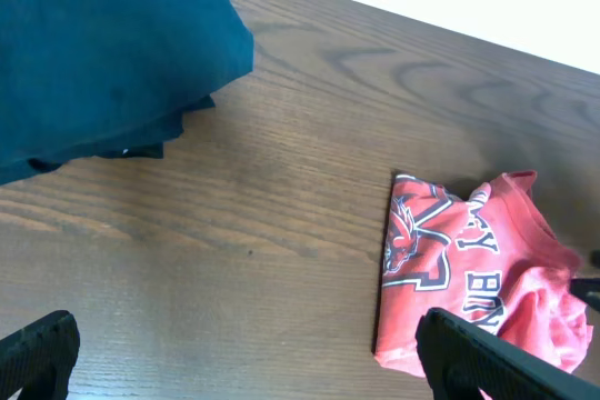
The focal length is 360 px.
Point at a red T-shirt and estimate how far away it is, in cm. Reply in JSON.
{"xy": [477, 261], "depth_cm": 36.7}
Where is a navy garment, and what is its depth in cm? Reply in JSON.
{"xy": [40, 82], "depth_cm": 22.8}
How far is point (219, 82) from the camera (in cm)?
30.9
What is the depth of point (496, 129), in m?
0.496
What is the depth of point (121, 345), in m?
0.303
